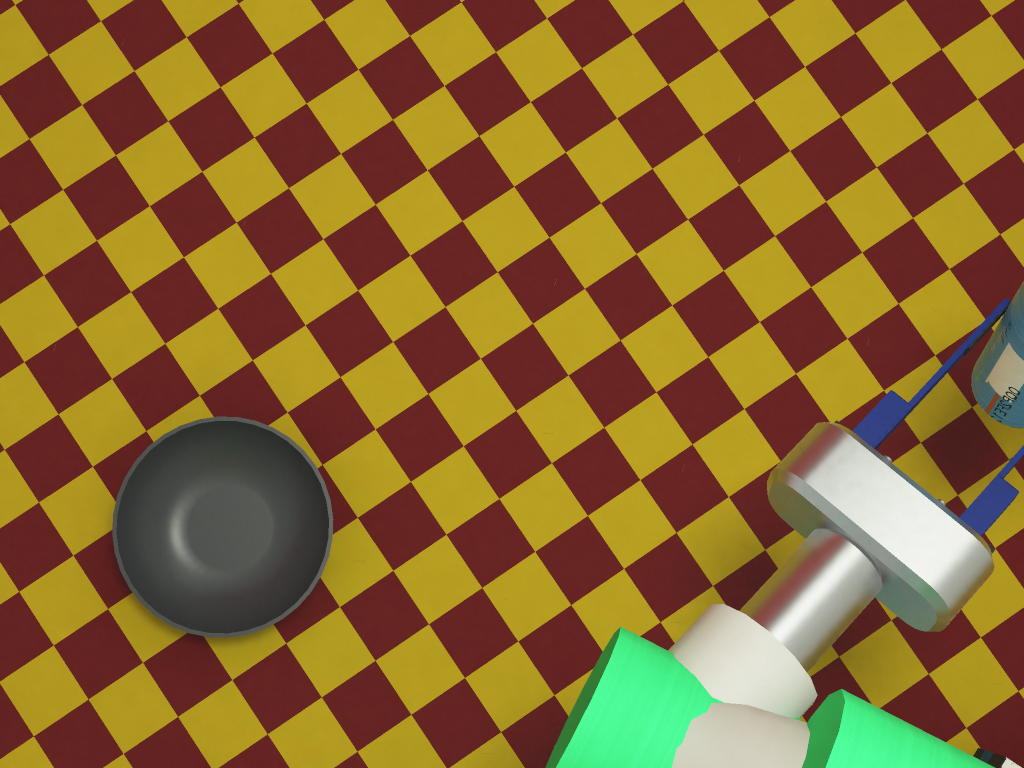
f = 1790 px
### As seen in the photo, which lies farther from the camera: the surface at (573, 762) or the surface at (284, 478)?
The surface at (284, 478)

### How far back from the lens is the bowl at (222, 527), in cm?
Approximately 130 cm

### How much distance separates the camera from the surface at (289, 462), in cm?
Approximately 129 cm

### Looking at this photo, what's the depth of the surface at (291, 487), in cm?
Approximately 129 cm

